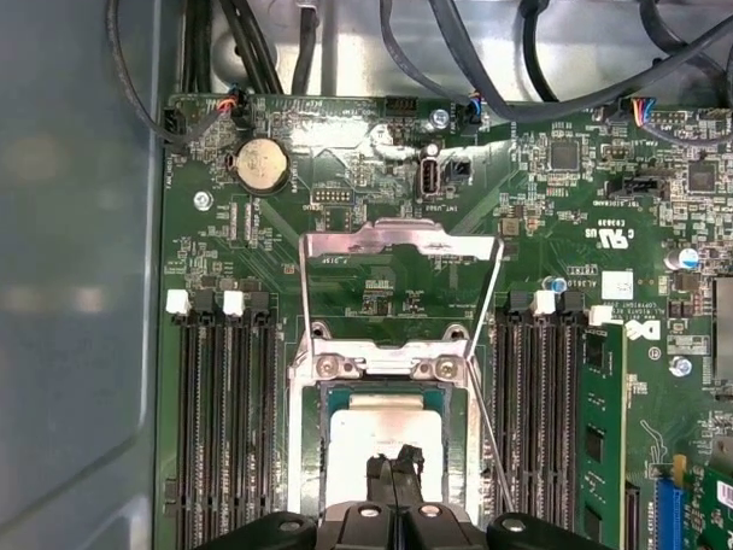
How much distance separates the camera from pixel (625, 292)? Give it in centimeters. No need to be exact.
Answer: 20 cm.
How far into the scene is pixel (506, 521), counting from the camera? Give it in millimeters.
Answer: 101 mm.
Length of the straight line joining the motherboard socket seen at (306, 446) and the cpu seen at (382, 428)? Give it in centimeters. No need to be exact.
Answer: 3 cm.
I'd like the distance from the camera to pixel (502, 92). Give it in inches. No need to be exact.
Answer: 8 in.
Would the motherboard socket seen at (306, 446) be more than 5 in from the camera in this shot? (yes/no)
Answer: Yes.
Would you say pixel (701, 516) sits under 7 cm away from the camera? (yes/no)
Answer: No.
